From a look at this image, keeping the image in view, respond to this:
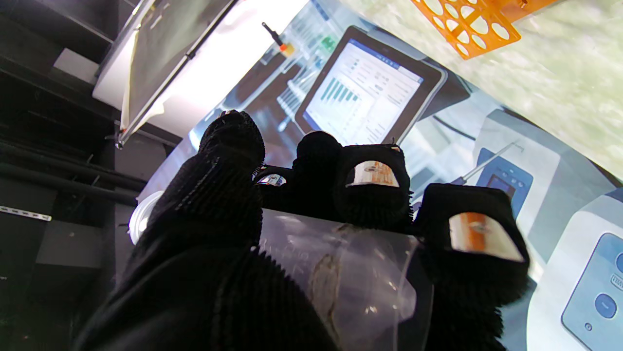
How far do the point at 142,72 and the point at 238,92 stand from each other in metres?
1.075

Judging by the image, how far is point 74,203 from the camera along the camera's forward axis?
8.748 ft

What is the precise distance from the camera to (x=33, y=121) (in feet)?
9.818

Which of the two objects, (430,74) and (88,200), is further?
(88,200)

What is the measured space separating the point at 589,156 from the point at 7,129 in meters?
4.589

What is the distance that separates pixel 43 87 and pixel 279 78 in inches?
133.45

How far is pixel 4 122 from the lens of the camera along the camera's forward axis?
9.419 feet

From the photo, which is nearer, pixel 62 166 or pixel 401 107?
pixel 401 107

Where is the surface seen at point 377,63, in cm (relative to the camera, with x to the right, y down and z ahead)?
(20.6, -33.2, 79.1)

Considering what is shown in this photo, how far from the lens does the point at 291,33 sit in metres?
1.063

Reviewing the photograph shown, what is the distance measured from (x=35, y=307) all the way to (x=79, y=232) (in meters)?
0.650

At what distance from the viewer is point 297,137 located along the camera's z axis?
0.861 meters

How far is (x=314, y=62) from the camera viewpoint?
935 millimetres

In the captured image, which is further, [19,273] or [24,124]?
[24,124]

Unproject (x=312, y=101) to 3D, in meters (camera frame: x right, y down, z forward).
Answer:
(0.014, -0.241, 0.879)

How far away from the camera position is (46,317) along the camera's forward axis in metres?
2.194

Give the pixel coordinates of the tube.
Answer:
[341, 277]

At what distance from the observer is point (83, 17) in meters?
3.584
